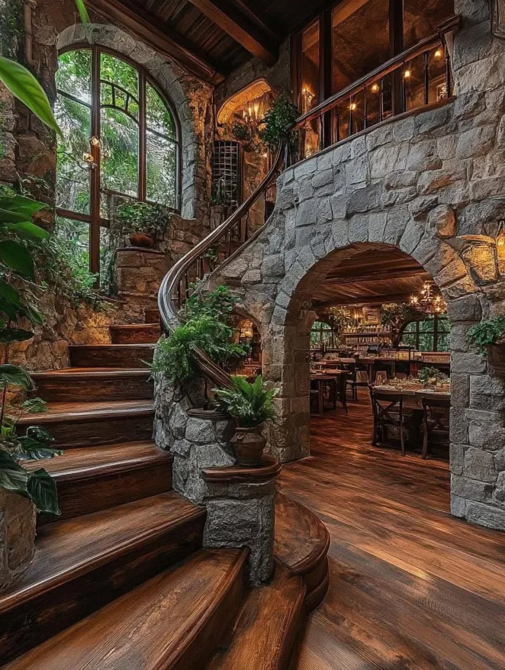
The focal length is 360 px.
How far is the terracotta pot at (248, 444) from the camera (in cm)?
171.3
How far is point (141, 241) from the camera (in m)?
5.441
